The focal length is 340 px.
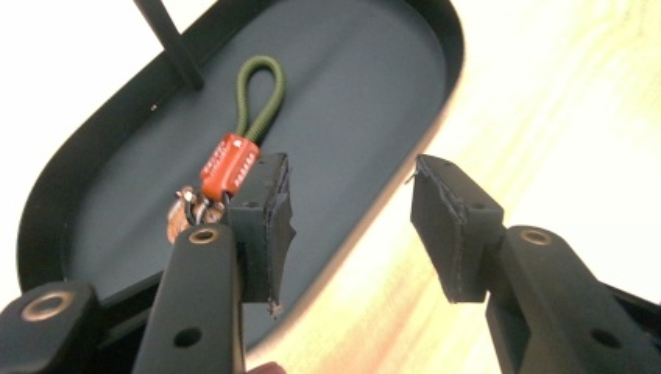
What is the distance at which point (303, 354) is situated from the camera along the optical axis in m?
0.188

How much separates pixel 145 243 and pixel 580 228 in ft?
0.880

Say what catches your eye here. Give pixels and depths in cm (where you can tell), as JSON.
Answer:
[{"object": "dark oval tray", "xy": [373, 117], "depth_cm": 22.8}, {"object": "keyring strap", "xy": [233, 153]}]

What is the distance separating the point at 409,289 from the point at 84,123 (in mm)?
207

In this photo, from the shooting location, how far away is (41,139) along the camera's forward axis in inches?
8.58

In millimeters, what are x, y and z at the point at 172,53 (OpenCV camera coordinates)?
(-94, -79, 200)

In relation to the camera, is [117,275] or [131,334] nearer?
[131,334]

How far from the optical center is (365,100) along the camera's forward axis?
9.12 inches

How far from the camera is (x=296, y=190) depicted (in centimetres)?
21.3

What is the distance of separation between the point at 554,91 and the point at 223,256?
26.0 cm

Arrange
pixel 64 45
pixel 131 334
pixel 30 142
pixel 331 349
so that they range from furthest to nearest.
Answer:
pixel 64 45, pixel 30 142, pixel 331 349, pixel 131 334

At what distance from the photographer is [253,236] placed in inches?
3.04

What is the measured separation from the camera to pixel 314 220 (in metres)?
0.208

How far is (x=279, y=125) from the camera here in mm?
225

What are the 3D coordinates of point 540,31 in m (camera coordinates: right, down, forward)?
(0.157, -0.117, 0.251)

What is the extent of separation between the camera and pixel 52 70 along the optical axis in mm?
232

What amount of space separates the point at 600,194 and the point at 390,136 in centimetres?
14.1

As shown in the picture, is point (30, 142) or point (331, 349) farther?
point (30, 142)
